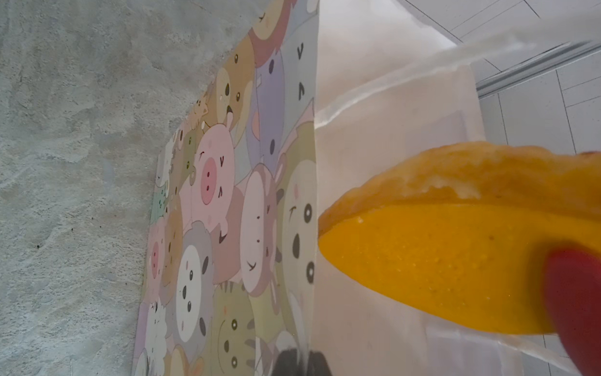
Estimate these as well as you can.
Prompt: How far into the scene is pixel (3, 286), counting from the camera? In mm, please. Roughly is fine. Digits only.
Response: 250

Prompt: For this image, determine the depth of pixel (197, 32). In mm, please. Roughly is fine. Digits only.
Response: 395

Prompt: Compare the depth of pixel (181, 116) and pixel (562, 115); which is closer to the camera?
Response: pixel (181, 116)

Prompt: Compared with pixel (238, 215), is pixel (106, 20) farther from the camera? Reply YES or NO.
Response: YES

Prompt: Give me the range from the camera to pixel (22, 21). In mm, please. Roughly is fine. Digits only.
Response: 290

